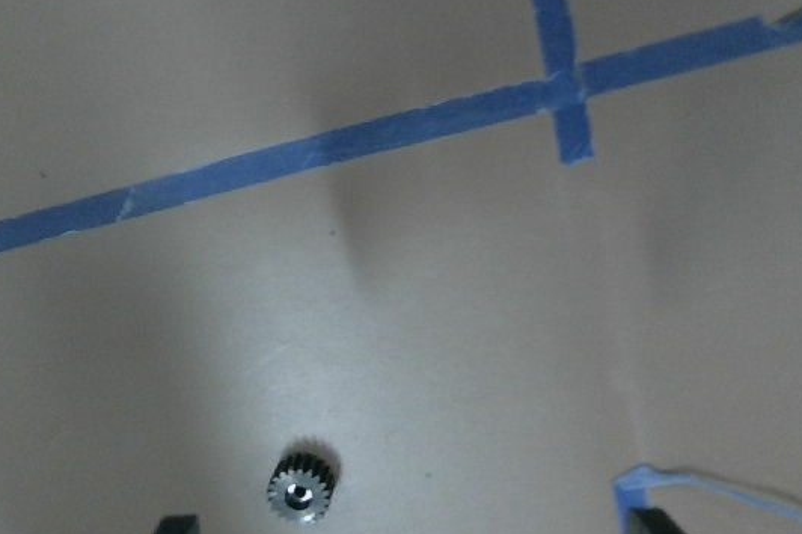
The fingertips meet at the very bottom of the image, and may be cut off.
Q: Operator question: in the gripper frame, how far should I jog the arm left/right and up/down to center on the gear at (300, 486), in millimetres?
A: left by 31 mm / down by 22 mm
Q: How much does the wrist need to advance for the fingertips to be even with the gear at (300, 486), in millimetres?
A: 76 mm
